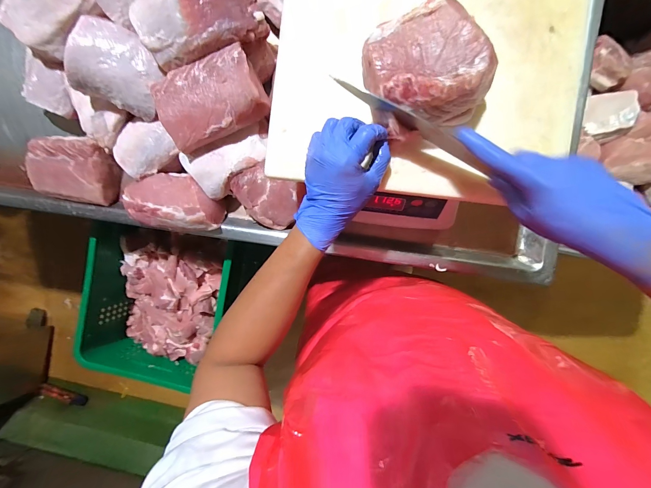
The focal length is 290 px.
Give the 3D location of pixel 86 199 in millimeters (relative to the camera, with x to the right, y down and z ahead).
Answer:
(-466, -86, 567)

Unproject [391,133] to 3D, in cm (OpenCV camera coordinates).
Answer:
(7.8, -13.0, 34.2)

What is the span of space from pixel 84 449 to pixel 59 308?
0.675m

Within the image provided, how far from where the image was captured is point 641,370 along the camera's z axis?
1104mm

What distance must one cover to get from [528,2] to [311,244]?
1.289 ft

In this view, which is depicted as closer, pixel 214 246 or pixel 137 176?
pixel 137 176

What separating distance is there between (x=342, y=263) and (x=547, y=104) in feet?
1.697

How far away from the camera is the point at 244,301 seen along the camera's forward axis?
0.362 meters

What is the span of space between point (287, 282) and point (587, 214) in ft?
1.033

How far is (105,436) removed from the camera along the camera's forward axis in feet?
4.411

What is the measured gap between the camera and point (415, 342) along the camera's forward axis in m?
0.266

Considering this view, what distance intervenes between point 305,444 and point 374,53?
0.362 m

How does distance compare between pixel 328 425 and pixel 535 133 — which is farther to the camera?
pixel 535 133

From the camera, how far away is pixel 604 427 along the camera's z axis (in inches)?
7.29

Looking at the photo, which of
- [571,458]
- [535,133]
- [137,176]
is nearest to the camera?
[571,458]

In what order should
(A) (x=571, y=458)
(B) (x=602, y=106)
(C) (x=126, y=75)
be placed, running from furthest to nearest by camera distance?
1. (B) (x=602, y=106)
2. (C) (x=126, y=75)
3. (A) (x=571, y=458)

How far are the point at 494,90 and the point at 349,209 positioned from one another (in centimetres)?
23.9

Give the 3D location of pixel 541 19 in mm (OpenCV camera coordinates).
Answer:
(261, -272, 352)

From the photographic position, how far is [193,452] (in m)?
0.226

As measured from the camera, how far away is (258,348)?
1.140 ft

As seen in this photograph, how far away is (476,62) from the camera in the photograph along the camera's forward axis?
29.4 centimetres

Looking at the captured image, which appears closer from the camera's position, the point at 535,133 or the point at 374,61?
the point at 374,61

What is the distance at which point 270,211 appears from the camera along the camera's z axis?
528mm
